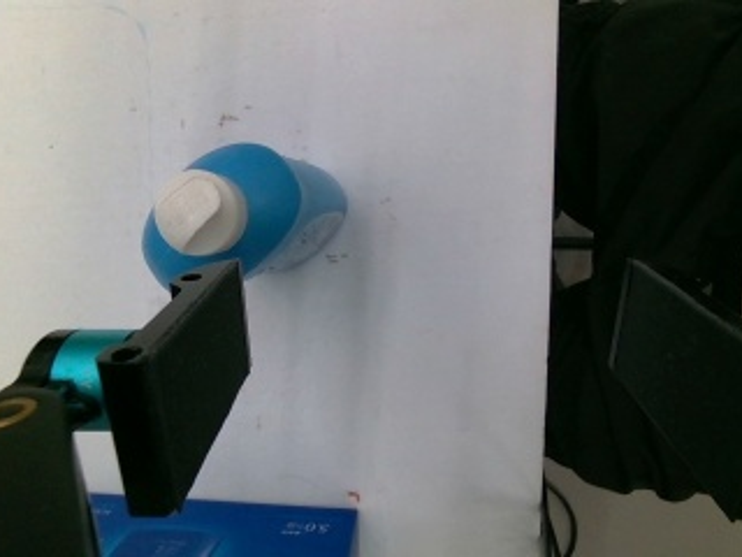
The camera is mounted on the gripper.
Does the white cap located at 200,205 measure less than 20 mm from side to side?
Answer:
no
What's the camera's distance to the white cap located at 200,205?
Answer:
approximately 188 mm
